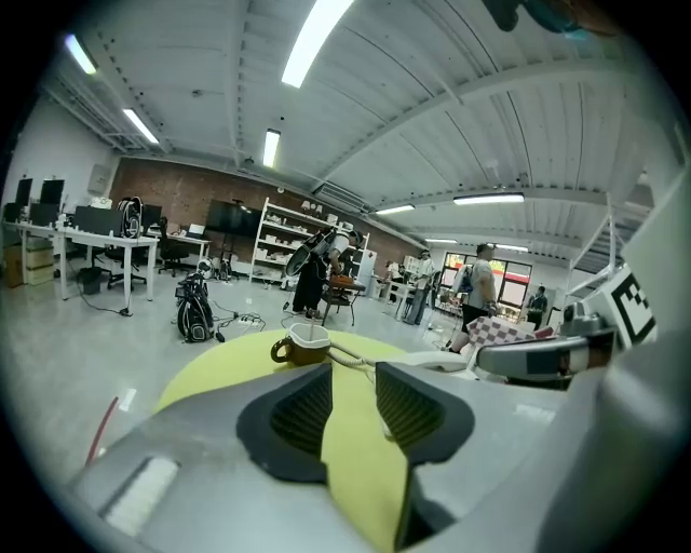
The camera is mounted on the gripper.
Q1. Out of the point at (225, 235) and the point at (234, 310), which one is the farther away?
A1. The point at (225, 235), I'd say.

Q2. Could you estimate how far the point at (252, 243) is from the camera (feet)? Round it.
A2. I'd estimate 11 feet.

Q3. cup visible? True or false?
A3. True

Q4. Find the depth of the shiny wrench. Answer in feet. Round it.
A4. I can't find the shiny wrench in this picture.

